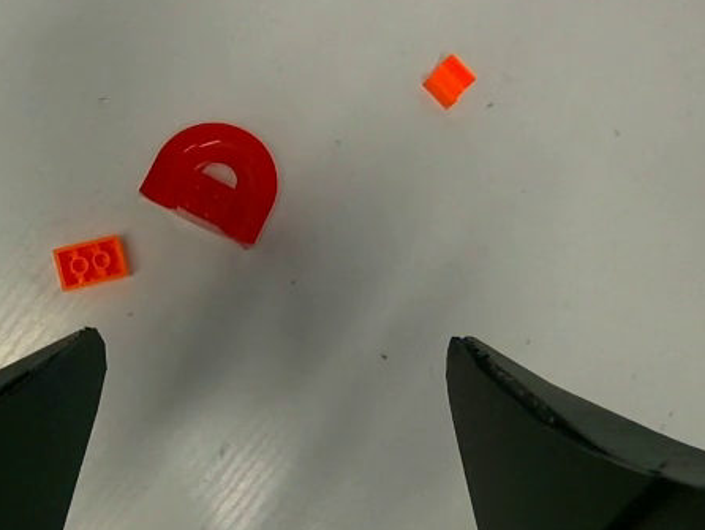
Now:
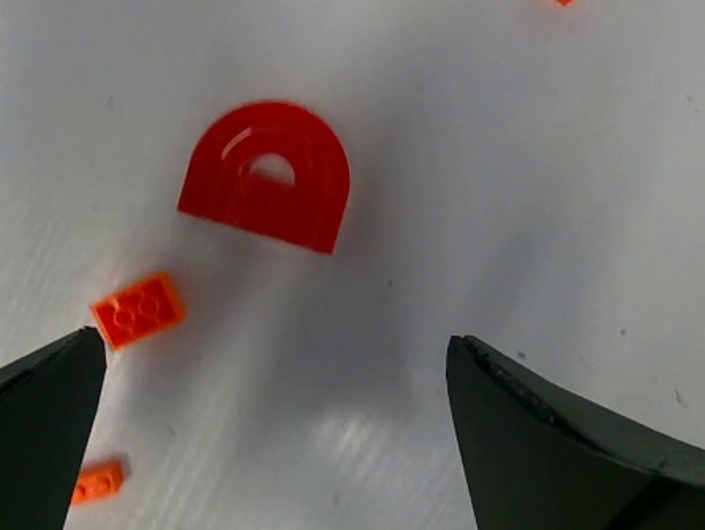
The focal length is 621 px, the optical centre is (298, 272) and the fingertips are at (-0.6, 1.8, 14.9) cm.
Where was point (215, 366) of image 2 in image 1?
[144, 323]
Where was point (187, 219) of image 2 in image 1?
[145, 200]
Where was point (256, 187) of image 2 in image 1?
[206, 185]
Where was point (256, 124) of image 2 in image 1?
[212, 138]
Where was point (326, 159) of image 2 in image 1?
[262, 174]
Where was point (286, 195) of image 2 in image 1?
[228, 195]
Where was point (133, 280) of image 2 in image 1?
[92, 238]
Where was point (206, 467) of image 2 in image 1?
[122, 418]
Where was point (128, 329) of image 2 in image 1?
[81, 276]
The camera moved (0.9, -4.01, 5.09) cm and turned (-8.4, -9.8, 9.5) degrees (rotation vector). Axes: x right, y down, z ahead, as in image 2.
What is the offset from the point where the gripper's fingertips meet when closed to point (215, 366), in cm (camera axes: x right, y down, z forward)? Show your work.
Same point in image 1: (144, 323)
Lens distortion: small
Corrected for the turn = (144, 323) rotated by (8.4, 9.8, -9.5) degrees = (256, 247)
Shift in y = 247 - 366 = -119 px
Pixels from centre = 247 - 272 = -25 px
Depth = (focal length * move down - pixels from centre * move ahead) / shift = (621 * (-4.01) - (-25) * 5.09) / (-119) = (-2490.21 - (-127.25)) / (-119) = -2362.96 / (-119) = 19.9 cm
Right of the camera = (x - centre x) * depth / focal length = (215 - 298) * 19.9 / 621 = -2.7 cm
Down from the camera = (y - centre y) * depth / focal length = (366 - 272) * 19.9 / 621 = 3.0 cm
From the fingertips = (right, down, depth) - fingertips = (-2.7, 3.0, 19.9) - (-0.6, 1.8, 14.9) = (-2.1, 1.2, 5.0) cm
Between the fingers? no
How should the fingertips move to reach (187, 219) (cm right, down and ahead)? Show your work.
Same point in image 1: (145, 200)
Lens distortion: small
Corrected for the turn = (145, 200) rotated by (8.4, 9.8, -9.5) degrees = (234, 127)
Shift in y = 127 - 219 = -92 px
Pixels from centre = 127 - 272 = -145 px
Depth = (focal length * move down - pixels from centre * move ahead) / shift = (621 * (-4.01) - (-145) * 5.09) / (-92) = (-2490.21 - (-738.05)) / (-92) = -1752.16 / (-92) = 19.0 cm
Right of the camera = (x - centre x) * depth / focal length = (187 - 298) * 19.0 / 621 = -3.4 cm
Down from the camera = (y - centre y) * depth / focal length = (219 - 272) * 19.0 / 621 = -1.6 cm
From the fingertips = (right, down, depth) - fingertips = (-3.4, -1.6, 19.0) - (-0.6, 1.8, 14.9) = (-2.8, -3.4, 4.1) cm
Between the fingers? no
